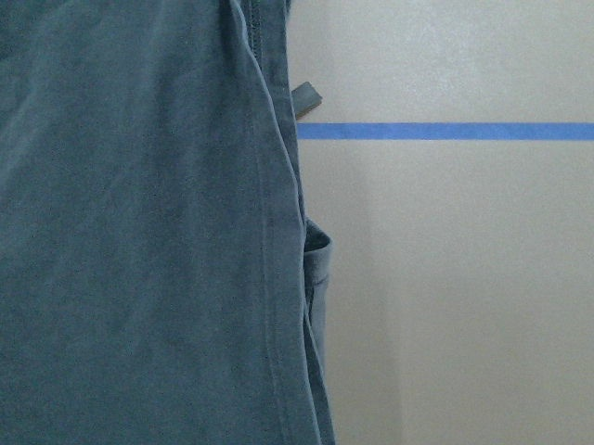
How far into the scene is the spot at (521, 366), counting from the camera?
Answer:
The estimated depth of the spot at (521, 366) from the camera is 8.5 inches.
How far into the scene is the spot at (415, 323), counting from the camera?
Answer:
Measured from the camera, the spot at (415, 323) is 8.8 inches away.
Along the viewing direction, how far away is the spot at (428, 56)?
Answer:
From the lens, the spot at (428, 56) is about 9.9 inches away.
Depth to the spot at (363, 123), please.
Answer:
The camera sees the spot at (363, 123) at a depth of 9.7 inches.
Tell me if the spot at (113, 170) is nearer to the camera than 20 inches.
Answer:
yes
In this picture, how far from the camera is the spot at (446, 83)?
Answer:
Relative to the camera, the spot at (446, 83) sits at a depth of 9.7 inches.
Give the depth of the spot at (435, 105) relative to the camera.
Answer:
The camera sees the spot at (435, 105) at a depth of 9.6 inches.
